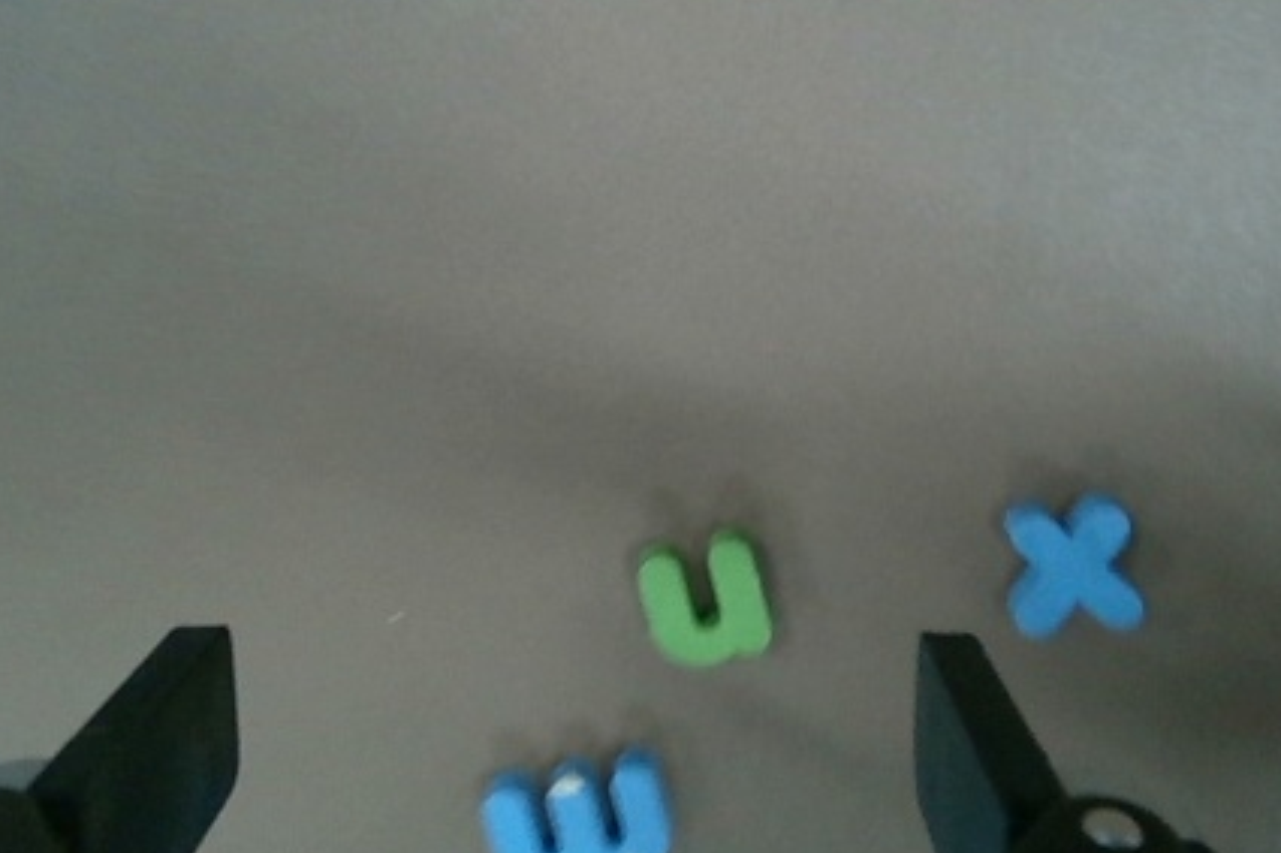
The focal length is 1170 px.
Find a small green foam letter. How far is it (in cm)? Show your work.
Pixel: (688, 637)
Opposite edges: (647, 614), (765, 587)
Apparent size = sqrt((765 - 647)^2 + (614 - 587)^2) = 121 px
Real size: about 2.4 cm
Distance = focal length * real size / apparent size = 1170 * 2.4 / 121 = 23.2 cm
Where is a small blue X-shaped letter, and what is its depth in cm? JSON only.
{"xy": [1071, 574], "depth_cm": 22.2}
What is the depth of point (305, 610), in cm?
24.4
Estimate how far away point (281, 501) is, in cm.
24.1
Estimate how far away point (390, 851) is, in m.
0.250
